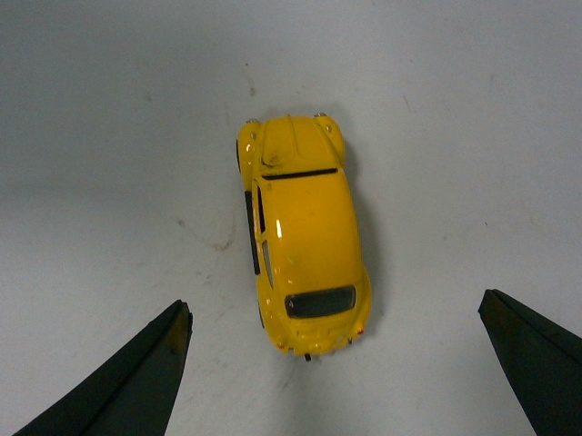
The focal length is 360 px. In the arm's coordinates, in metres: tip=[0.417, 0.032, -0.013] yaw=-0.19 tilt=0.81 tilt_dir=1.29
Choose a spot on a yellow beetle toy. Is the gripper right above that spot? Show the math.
Yellow beetle toy: at (303, 237)
Spot straight below the gripper: (304, 308)
Error right in the image: about -0.001 m
Error up in the image: about 0.025 m
Image right, in the arm's axes = (cos(yaw), sin(yaw)) = (cos(-0.19), sin(-0.19)) = (0.982, -0.189)
Image up, in the arm's axes = (-sin(yaw), cos(yaw)) = (0.189, 0.982)
Move = error right * image right + error up * image up = -0.001 * (0.982, -0.189) + 0.025 * (0.189, 0.982) = (0.004, 0.025) m
Target = tip + move = (0.417, 0.032) + (0.004, 0.025) = (0.421, 0.057) m
Length of the move = sqrt(0.004^2 + 0.025^2) = 0.025 m
Lined up (within 0.02 m)? 0.025 >= 0.02, so no
